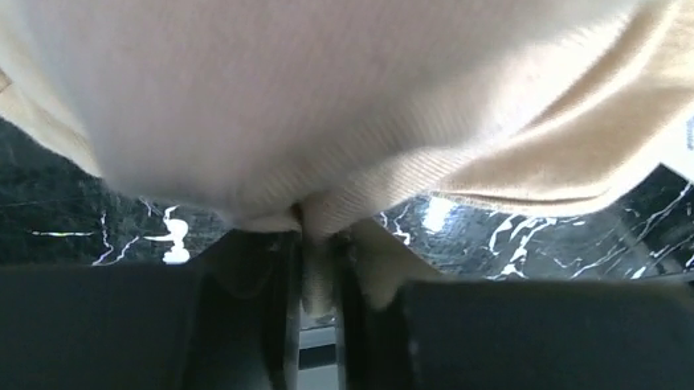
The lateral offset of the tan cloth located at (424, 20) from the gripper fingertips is 1.9 centimetres to the right.
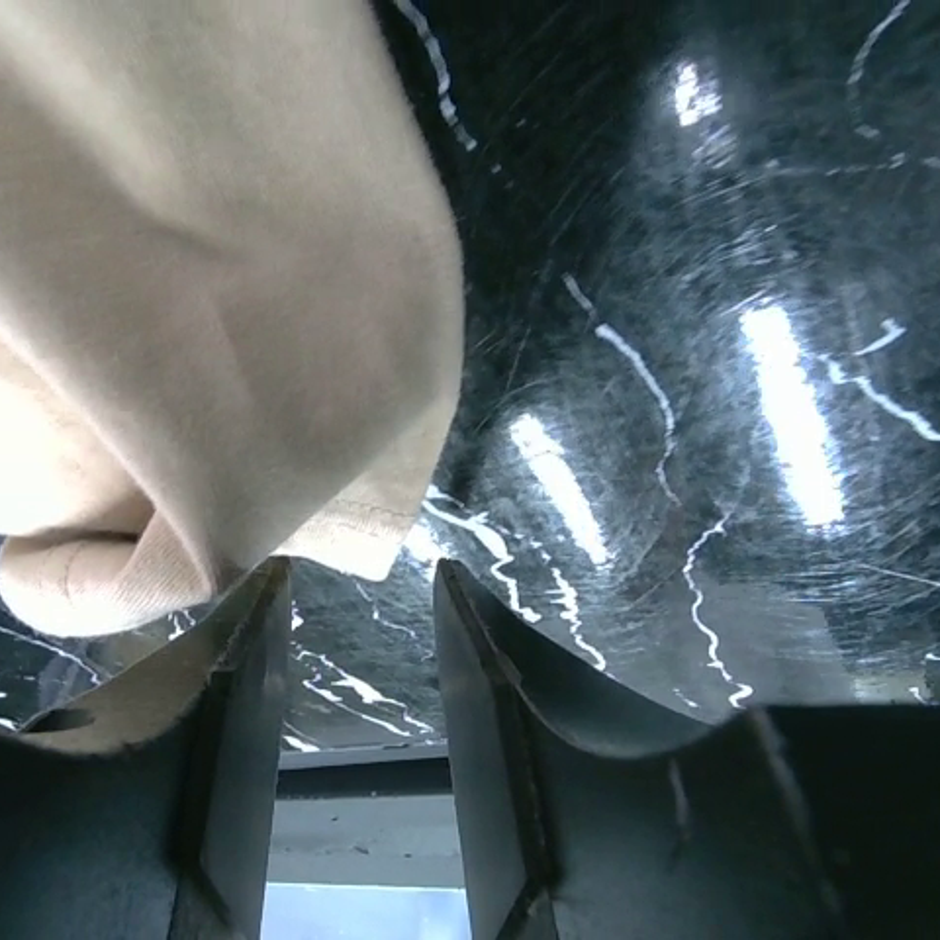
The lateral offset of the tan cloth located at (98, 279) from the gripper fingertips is 3.3 centimetres to the left.
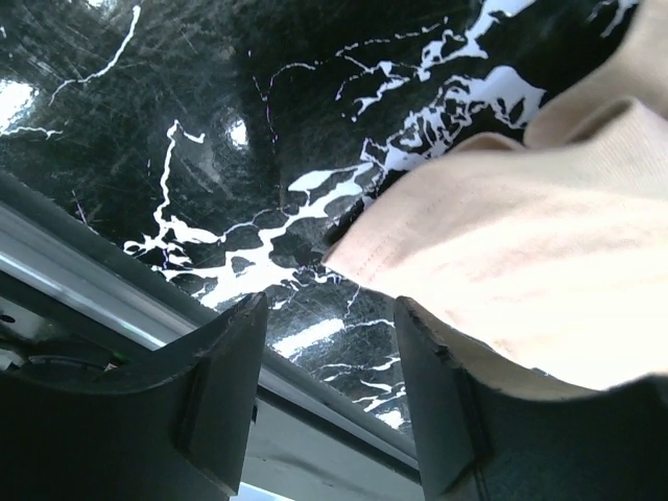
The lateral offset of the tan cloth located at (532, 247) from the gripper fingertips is 8.2 centimetres to the right.
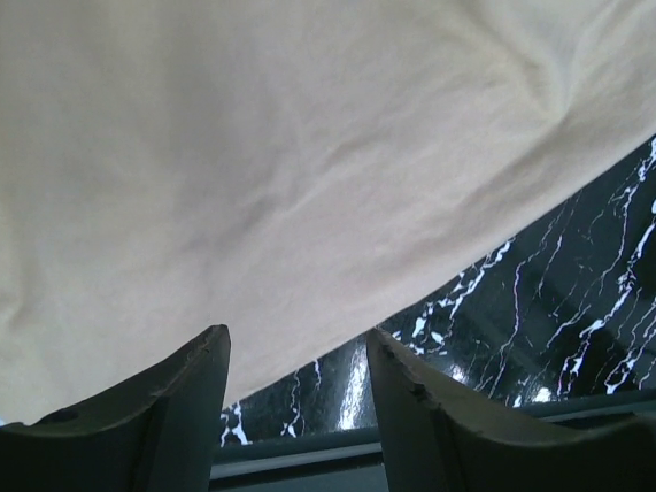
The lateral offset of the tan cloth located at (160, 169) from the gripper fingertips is 6.2 centimetres to the left.
